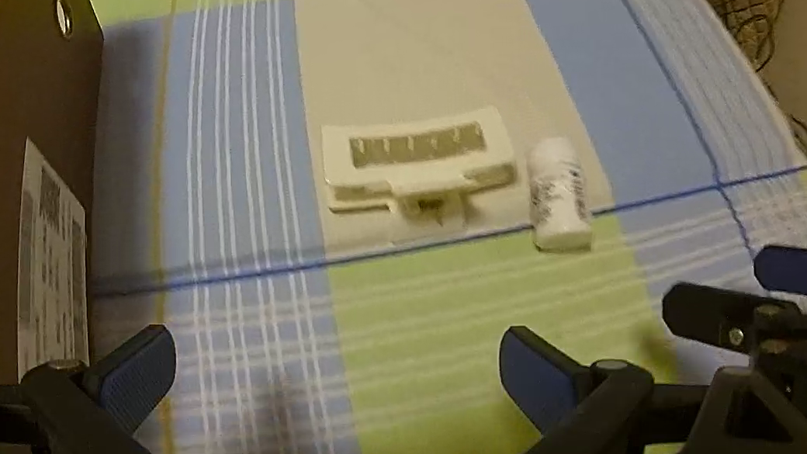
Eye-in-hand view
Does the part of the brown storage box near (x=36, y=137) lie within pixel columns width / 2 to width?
no
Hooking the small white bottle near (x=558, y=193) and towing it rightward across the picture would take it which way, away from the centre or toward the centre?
away from the centre
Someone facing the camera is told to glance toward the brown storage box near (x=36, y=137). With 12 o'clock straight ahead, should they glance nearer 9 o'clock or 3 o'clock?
3 o'clock
